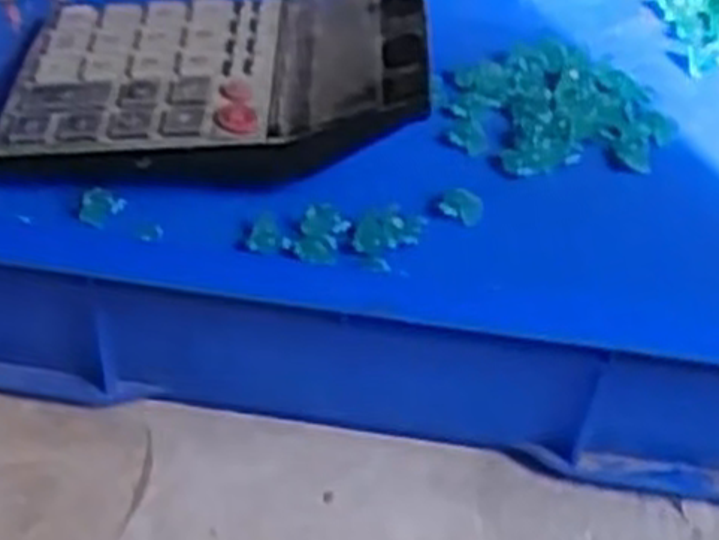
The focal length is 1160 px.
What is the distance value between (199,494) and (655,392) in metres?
0.168

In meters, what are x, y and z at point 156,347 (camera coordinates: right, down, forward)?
(-0.078, 0.030, 0.441)

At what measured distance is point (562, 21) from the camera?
66.3 centimetres

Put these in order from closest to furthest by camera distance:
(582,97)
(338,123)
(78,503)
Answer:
1. (78,503)
2. (338,123)
3. (582,97)

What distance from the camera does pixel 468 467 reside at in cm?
44.8

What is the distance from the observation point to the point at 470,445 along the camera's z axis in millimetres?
450

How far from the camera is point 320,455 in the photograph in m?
0.447

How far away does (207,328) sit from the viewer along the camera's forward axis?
1.423 ft

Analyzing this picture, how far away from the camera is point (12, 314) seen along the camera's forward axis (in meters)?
0.439

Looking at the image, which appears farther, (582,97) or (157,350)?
(582,97)

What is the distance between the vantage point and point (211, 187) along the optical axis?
0.534m

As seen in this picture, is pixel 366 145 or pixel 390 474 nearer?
pixel 390 474

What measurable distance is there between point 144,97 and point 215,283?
175 mm

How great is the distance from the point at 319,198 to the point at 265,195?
0.084 ft

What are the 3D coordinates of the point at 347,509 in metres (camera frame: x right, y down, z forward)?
(-0.005, 0.089, 0.431)

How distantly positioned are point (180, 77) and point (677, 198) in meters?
0.240

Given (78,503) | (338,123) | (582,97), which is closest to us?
(78,503)

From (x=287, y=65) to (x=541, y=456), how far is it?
21.1 centimetres

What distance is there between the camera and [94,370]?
443mm

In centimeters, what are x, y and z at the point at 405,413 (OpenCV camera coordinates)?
(1.7, 5.4, 44.1)

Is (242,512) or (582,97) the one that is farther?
(582,97)

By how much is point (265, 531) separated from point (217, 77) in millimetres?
225

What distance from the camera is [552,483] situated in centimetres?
44.7
